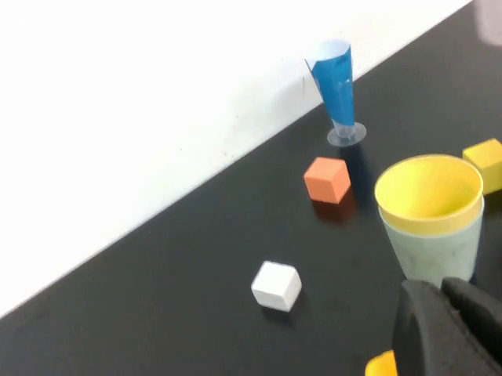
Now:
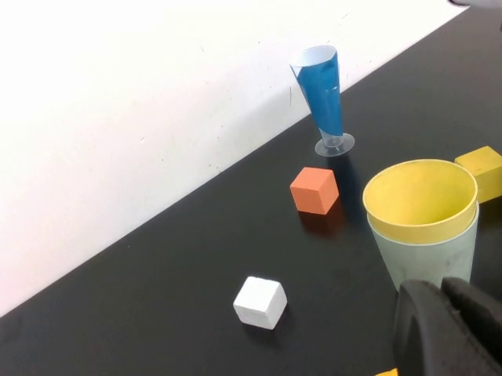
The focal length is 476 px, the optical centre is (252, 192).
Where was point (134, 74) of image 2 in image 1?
[155, 68]
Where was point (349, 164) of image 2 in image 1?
[361, 154]
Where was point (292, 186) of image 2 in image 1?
[305, 176]
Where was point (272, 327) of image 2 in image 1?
[288, 310]
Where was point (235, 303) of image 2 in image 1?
[253, 287]
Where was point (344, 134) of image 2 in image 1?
[356, 124]
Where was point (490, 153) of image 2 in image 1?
[496, 147]
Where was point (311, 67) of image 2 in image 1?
[326, 61]
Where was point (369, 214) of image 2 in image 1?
[380, 207]
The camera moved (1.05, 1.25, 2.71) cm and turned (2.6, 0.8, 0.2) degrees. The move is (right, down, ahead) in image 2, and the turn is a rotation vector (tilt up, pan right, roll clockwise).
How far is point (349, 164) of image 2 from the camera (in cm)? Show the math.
Same point in image 1: (361, 154)
Lens distortion: small
With the camera's turn undone = (361, 154) rotated by (-2.6, -0.8, -0.2) degrees = (354, 175)
Shift in y = 175 - 164 = 11 px
Pixels from centre = 175 - 192 = -17 px
Depth = (focal length * move down - pixels from centre * move ahead) / shift = (476 * 1.25 - (-17) * 2.71) / 11 = (595 - (-46.07)) / 11 = 641.07 / 11 = 58.3 cm
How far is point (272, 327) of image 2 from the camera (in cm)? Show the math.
Same point in image 1: (288, 310)
Lens distortion: small
With the camera's turn undone = (288, 310) rotated by (-2.6, -0.8, -0.2) degrees = (282, 333)
Shift in x = 282 - 272 = 10 px
Pixels from centre = 282 - 252 = 30 px
Depth = (focal length * move right - pixels from centre * move ahead) / shift = (476 * 1.05 - 30 * 2.71) / 10 = (499.8 - 81.3) / 10 = 418.5 / 10 = 41.9 cm
